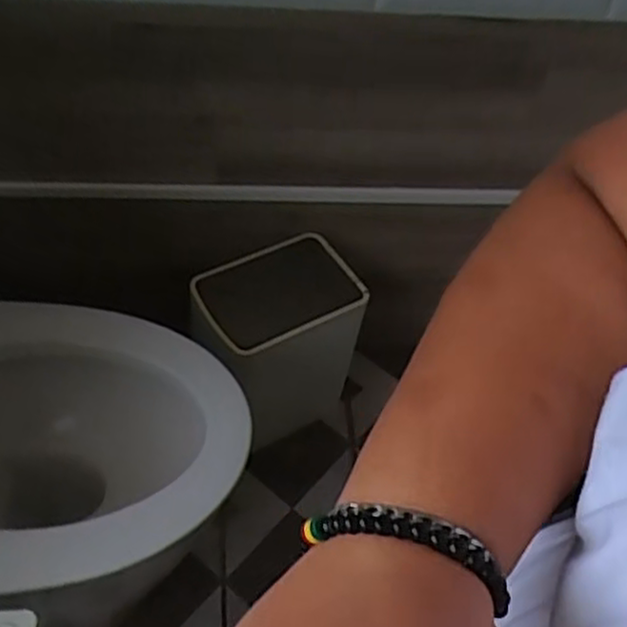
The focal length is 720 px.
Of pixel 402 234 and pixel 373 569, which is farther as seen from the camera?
pixel 402 234

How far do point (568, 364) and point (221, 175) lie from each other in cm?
84.6

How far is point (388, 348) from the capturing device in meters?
1.35

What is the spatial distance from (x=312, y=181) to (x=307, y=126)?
0.10 metres

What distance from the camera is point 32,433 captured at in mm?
916

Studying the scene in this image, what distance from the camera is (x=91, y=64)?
2.911 feet

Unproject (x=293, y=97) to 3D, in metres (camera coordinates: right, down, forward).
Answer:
(-0.026, -0.283, 0.949)

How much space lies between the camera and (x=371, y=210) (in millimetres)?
1138

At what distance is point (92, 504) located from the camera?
96.8 centimetres

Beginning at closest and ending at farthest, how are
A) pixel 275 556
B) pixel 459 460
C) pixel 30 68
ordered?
pixel 459 460, pixel 30 68, pixel 275 556

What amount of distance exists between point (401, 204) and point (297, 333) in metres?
0.28

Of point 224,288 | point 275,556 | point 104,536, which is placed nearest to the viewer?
point 104,536

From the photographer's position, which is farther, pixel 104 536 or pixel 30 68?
pixel 30 68

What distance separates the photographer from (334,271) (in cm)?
108.4

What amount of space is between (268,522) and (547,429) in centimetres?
101.6

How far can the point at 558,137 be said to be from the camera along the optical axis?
1.08 metres

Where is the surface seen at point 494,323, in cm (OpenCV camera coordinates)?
(6.3, 0.4, 25.6)

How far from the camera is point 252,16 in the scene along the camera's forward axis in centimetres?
82.9

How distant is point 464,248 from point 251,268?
0.38m

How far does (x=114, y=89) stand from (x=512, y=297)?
0.79 m

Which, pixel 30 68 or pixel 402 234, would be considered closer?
pixel 30 68

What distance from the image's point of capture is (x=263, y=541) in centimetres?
115.2

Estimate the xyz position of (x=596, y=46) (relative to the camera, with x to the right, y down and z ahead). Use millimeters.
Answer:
(374, -355, 984)
